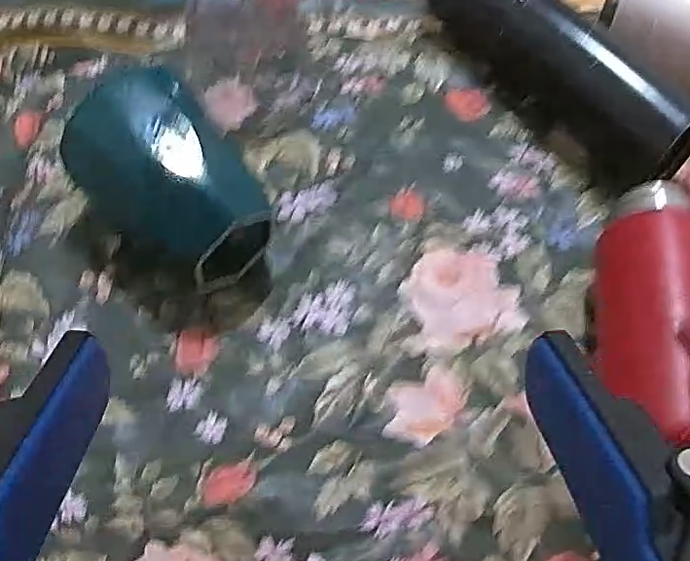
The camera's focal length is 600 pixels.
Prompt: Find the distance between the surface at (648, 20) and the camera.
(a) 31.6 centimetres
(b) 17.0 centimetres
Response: (a)

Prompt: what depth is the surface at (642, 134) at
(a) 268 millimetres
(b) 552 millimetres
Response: (a)

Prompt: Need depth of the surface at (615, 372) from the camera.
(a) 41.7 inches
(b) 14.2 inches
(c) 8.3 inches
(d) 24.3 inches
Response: (c)

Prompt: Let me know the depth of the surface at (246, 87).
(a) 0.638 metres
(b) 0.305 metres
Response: (b)

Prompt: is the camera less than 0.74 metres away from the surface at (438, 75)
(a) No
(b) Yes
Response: (b)

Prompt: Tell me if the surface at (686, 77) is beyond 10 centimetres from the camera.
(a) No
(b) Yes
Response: (b)

